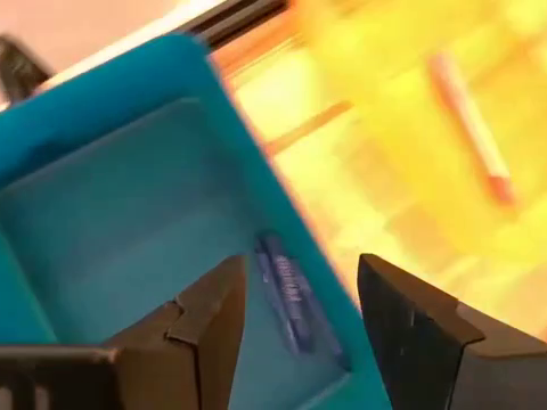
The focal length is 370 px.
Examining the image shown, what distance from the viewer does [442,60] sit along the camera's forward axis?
0.306 meters

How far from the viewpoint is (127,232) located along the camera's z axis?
0.863 ft

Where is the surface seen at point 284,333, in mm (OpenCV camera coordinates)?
(8, 91, 260)

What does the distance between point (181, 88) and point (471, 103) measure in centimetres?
23.2

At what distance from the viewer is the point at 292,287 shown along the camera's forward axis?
0.260 metres

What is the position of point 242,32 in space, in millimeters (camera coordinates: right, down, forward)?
(-25, -138, 295)

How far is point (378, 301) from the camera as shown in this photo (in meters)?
0.089

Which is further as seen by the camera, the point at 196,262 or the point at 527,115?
the point at 527,115

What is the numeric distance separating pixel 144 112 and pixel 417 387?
25.9cm

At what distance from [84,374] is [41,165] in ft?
0.906

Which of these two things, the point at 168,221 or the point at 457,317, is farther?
the point at 168,221

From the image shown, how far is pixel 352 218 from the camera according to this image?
11.00 inches

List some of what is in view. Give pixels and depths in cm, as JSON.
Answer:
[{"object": "dark blue stick", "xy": [286, 298], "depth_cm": 25.9}]

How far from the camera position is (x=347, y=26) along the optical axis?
303mm

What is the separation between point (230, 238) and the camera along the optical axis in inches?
10.56

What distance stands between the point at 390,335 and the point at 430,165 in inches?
9.32

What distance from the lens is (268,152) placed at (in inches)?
11.10
